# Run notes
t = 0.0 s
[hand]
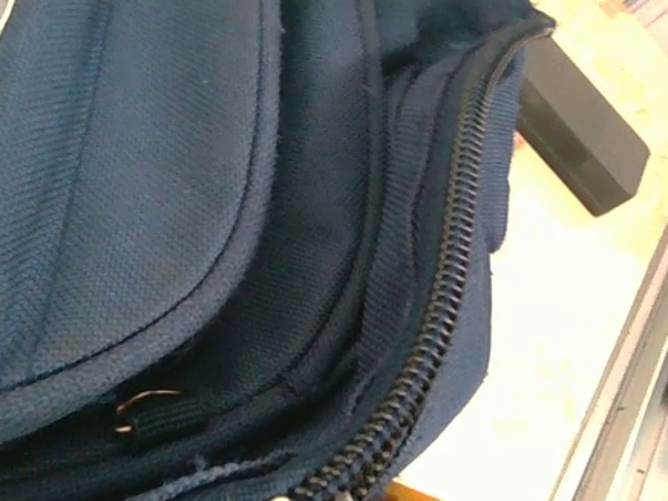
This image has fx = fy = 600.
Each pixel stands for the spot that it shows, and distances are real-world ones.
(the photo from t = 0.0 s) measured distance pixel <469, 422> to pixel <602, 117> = 0.242 m
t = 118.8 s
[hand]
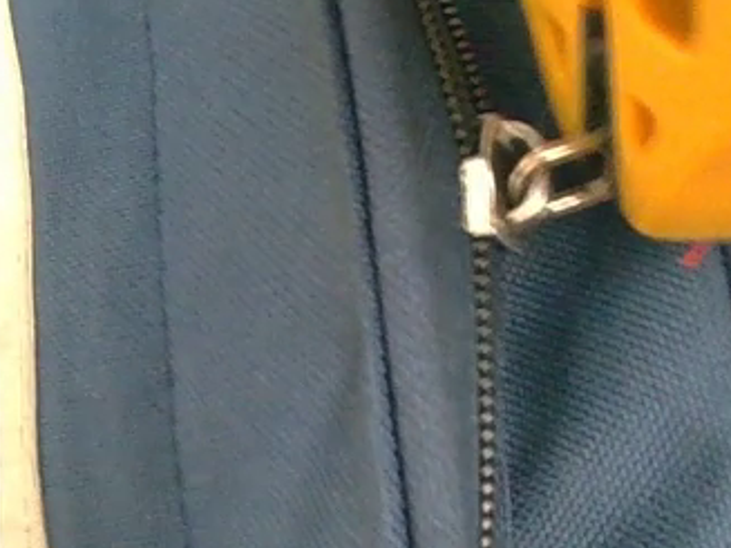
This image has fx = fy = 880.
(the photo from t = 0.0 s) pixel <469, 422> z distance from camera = 0.263 m
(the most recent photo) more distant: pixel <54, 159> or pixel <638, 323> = Pixel <54, 159>
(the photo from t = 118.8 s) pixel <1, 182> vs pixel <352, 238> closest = Pixel <352, 238>
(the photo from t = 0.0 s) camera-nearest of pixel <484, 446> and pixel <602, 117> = Pixel <484, 446>
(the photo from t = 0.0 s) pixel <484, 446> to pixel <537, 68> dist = 0.238 m
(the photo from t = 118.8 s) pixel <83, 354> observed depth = 0.106 m
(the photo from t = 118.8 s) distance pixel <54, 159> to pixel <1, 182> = 0.008 m
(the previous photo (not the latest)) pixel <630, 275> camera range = 0.389 m
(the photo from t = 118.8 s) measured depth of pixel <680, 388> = 0.098 m
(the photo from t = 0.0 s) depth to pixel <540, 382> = 0.298 m
